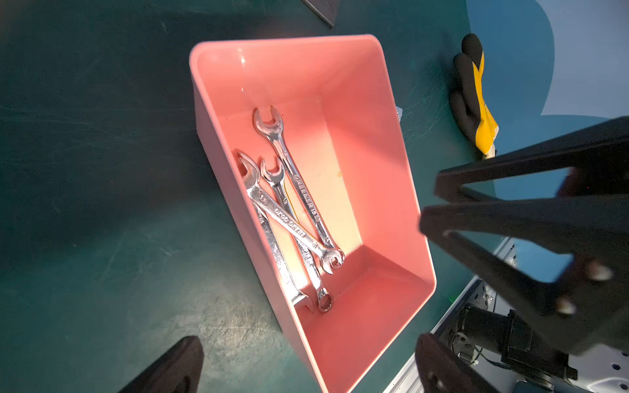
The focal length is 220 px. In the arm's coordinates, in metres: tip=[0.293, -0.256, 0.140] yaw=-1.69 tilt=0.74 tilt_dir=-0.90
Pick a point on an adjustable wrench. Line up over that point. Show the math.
Adjustable wrench: pixel (274, 177)
Where the gripper would land: (238, 264)
Offset right in the image ≈ 0.031 m
Offset up in the image ≈ 0.075 m
Image right, in the arm's axes = (cos(yaw), sin(yaw)) = (cos(-1.69), sin(-1.69)) = (-0.119, -0.993)
Image up, in the arm's axes = (-sin(yaw), cos(yaw)) = (0.993, -0.119)
Move = offset right * image right + offset up * image up = 0.031 * (-0.119, -0.993) + 0.075 * (0.993, -0.119) = (0.071, -0.040) m
Target = tip + move = (0.293, -0.256) + (0.071, -0.040) = (0.364, -0.296) m
Length of the move = sqrt(0.071^2 + (-0.040)^2) = 0.081 m
Lined up to begin with (within 0.02 m)? 0.081 >= 0.02, so no
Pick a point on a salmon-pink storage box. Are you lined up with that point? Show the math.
Salmon-pink storage box: pixel (322, 78)
Where the gripper would land: (238, 264)
Offset right in the image ≈ 0.066 m
Offset up in the image ≈ 0.162 m
Image right, in the arm's axes = (cos(yaw), sin(yaw)) = (cos(-1.69), sin(-1.69)) = (-0.119, -0.993)
Image up, in the arm's axes = (-sin(yaw), cos(yaw)) = (0.993, -0.119)
Move = offset right * image right + offset up * image up = 0.066 * (-0.119, -0.993) + 0.162 * (0.993, -0.119) = (0.153, -0.085) m
Target = tip + move = (0.293, -0.256) + (0.153, -0.085) = (0.446, -0.341) m
Length of the move = sqrt(0.153^2 + (-0.085)^2) = 0.175 m
Lined up (within 0.02 m)? 0.175 >= 0.02, so no
